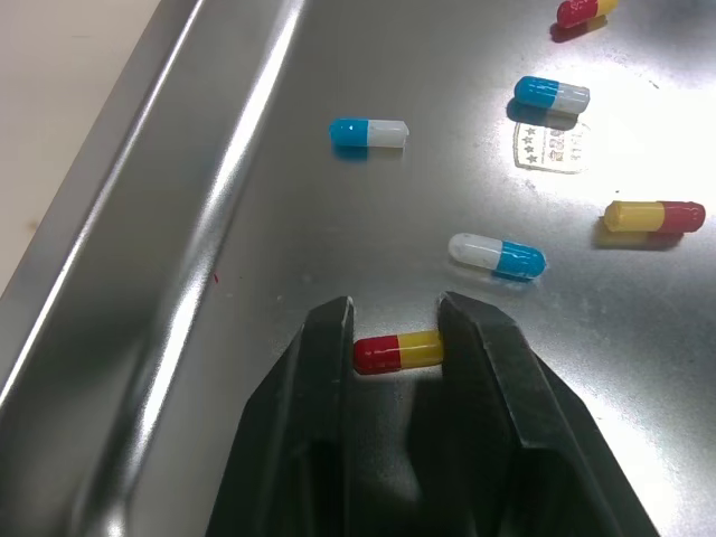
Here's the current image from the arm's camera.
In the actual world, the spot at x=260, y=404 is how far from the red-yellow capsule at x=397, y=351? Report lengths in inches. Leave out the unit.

1.4

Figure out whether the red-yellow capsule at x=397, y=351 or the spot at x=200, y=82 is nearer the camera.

red-yellow capsule at x=397, y=351

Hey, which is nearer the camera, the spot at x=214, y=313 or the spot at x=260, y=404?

spot at x=260, y=404

